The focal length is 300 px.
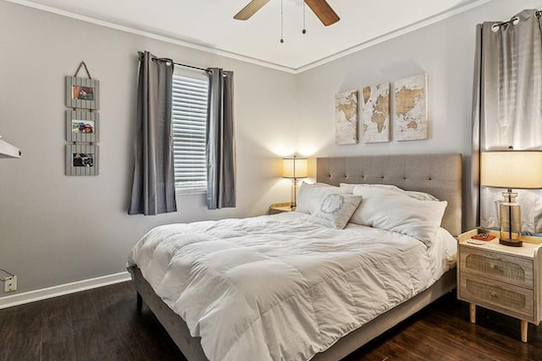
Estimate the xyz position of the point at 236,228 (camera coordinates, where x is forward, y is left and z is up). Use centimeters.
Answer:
(262, 30, -42)

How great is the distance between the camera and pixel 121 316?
2.54 meters

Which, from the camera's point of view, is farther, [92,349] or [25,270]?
[25,270]

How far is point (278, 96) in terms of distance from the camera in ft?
14.9

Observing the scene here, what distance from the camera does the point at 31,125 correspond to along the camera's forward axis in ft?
9.15

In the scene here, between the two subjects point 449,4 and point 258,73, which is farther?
point 258,73

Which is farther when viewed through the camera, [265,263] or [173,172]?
[173,172]

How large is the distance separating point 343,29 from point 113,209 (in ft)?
10.5

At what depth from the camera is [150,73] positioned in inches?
129

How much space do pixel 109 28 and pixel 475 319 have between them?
4.40 metres

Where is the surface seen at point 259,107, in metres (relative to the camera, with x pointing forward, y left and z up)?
(4.34, 0.17, 1.07)

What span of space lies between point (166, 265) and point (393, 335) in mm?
1709

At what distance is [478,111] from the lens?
260 cm

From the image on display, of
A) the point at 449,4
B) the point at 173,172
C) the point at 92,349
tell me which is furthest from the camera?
the point at 173,172

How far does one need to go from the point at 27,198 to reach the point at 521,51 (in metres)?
4.47

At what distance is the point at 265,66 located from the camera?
4.37 meters

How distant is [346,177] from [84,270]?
10.2 feet

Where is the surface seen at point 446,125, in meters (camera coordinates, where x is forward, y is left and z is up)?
(2.95, -1.77, 0.56)

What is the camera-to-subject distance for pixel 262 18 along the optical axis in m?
3.03

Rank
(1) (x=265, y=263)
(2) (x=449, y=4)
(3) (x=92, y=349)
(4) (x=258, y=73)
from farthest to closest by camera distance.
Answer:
(4) (x=258, y=73)
(2) (x=449, y=4)
(3) (x=92, y=349)
(1) (x=265, y=263)

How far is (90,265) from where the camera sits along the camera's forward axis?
10.3 ft

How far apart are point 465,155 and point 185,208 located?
3.13 metres

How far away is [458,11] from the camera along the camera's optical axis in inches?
110
